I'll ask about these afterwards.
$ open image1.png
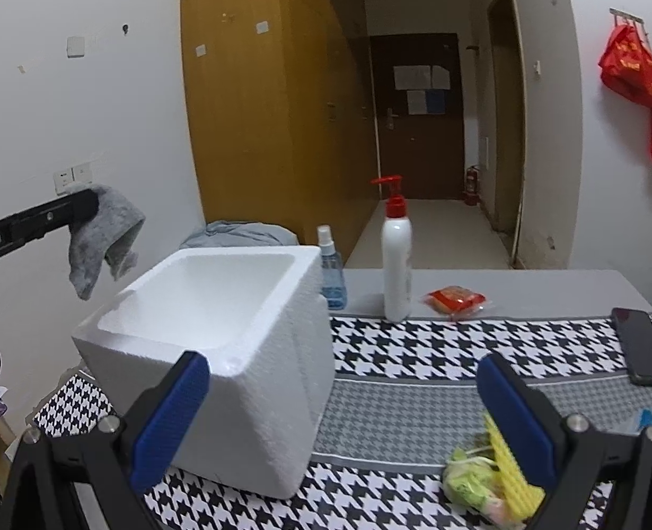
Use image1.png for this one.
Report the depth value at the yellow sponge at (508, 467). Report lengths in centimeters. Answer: 18.4 cm
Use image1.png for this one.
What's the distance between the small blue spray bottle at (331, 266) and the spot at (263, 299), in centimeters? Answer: 17.4 cm
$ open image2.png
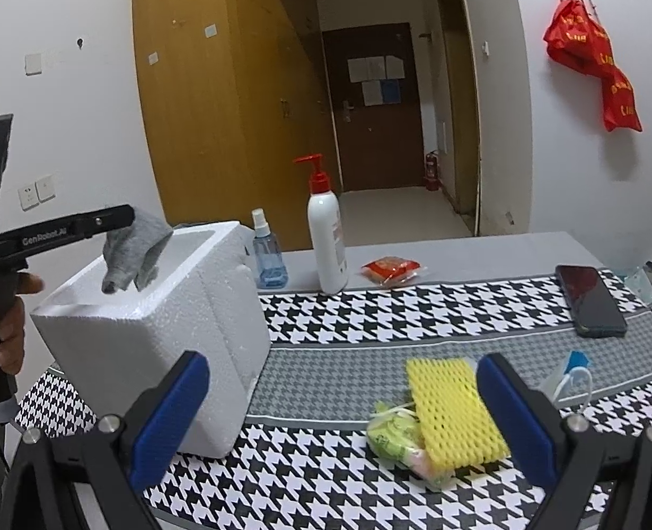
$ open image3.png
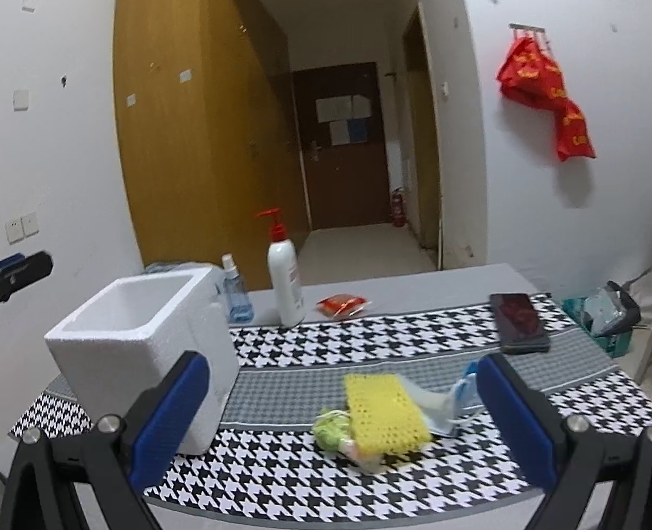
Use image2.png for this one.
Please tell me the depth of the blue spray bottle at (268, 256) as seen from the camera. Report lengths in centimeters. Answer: 51.1 cm
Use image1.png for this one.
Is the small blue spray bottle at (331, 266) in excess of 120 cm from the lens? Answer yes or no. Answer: no
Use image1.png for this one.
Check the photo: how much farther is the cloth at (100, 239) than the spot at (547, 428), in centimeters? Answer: 10.7 cm
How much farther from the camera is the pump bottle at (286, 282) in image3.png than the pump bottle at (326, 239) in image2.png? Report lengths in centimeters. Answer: 8.6 cm
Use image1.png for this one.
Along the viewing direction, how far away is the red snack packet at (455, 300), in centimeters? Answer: 44.3 cm
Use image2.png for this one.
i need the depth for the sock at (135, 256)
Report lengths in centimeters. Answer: 23.3 cm
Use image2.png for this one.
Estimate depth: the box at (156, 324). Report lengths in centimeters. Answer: 18.5 cm
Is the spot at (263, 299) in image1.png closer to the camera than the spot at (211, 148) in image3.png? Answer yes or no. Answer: yes
